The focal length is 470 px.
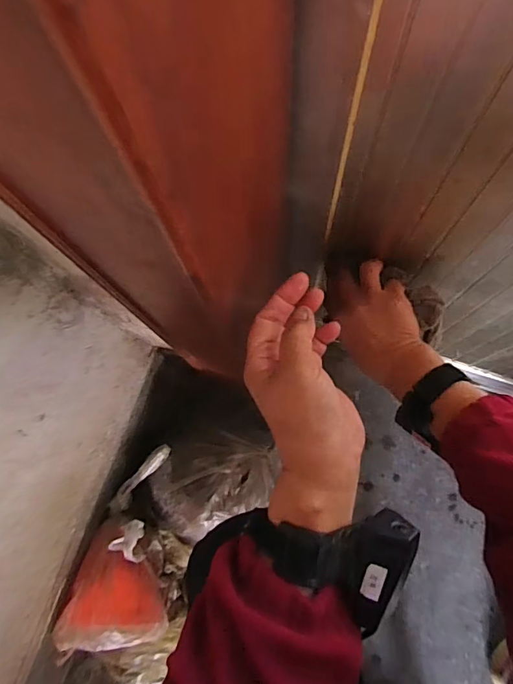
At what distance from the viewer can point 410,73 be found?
0.278 meters

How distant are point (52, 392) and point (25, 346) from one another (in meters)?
0.081

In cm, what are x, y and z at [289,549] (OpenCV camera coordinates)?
(2.1, 13.4, 30.4)

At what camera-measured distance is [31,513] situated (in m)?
0.483

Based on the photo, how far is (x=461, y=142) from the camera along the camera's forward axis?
31.7cm

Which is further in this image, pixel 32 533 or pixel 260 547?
pixel 32 533

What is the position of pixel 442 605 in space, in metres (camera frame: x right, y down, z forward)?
(0.306, 0.432, 0.772)

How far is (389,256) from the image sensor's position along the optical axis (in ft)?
1.678

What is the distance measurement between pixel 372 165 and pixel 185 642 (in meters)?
0.376

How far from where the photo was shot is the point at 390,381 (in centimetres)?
46.2

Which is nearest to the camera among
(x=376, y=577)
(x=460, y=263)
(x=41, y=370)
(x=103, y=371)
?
(x=376, y=577)

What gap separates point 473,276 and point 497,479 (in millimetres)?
212

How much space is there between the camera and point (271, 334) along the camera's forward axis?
0.341m

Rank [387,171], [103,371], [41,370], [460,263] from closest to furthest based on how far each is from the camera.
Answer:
[387,171], [41,370], [460,263], [103,371]

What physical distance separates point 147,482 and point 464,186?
58.6cm

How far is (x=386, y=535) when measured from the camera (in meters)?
0.290

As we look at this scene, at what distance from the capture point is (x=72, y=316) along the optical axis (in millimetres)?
445

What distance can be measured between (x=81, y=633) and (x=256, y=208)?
0.574 meters

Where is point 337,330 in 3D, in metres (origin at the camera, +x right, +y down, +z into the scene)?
(0.065, -0.009, 0.379)

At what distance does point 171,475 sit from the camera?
0.684 metres

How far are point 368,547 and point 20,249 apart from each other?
316 millimetres

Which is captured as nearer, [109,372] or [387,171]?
[387,171]

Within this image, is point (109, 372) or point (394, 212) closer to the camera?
point (394, 212)
